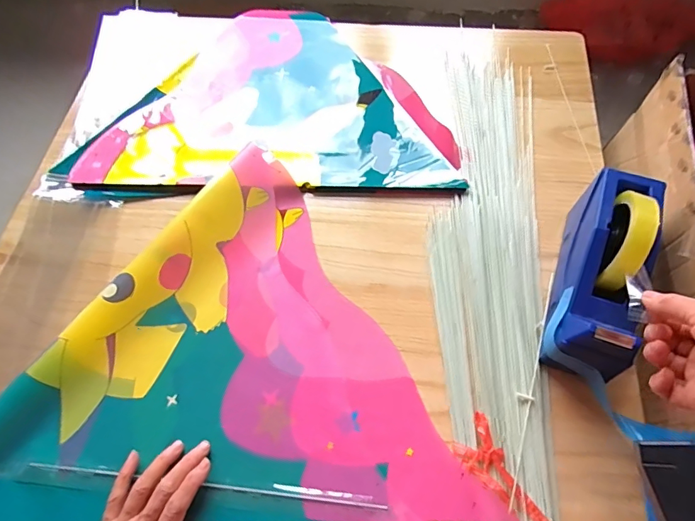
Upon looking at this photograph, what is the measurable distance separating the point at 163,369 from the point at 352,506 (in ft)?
0.813

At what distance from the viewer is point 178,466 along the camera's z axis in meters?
0.432

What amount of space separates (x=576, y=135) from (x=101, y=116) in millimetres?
674

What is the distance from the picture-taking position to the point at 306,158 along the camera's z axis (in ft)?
1.967

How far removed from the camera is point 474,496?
0.408 meters

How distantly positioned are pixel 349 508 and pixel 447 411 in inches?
5.24

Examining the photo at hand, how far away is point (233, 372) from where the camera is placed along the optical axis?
1.610 ft

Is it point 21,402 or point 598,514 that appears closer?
point 598,514

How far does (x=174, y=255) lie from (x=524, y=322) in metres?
0.409

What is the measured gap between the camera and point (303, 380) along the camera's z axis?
0.483 meters

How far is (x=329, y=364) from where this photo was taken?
19.09 inches

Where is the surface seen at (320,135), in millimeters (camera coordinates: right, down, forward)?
(-37, -173, 625)

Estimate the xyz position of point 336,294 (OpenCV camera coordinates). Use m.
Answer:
(-0.013, 0.039, 0.525)

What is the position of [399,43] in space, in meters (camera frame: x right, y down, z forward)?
(0.084, -0.349, 0.722)

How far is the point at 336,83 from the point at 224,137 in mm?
187

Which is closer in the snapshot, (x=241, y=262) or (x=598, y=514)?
(x=598, y=514)

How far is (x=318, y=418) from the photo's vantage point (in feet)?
1.515

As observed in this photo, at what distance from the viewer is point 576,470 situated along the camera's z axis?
0.411 metres

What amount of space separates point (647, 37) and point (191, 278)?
1453 millimetres

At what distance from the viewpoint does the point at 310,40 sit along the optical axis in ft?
2.346

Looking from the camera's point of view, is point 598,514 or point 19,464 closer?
point 598,514
